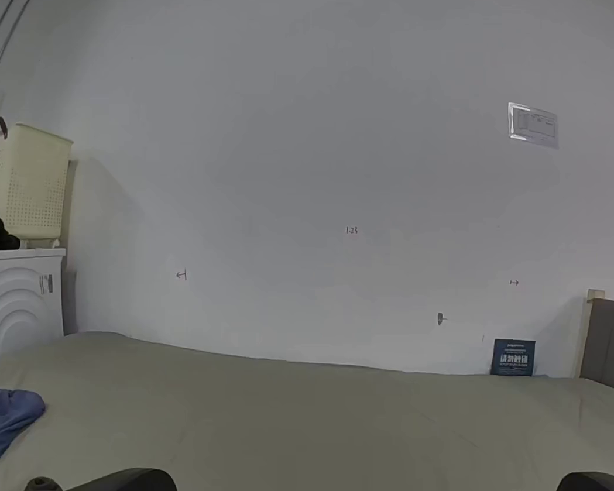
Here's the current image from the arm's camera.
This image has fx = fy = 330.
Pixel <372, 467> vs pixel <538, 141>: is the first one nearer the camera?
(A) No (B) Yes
B
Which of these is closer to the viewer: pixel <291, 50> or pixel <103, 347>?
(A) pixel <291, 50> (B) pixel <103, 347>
B
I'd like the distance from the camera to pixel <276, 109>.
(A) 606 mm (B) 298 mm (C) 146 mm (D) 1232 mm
D
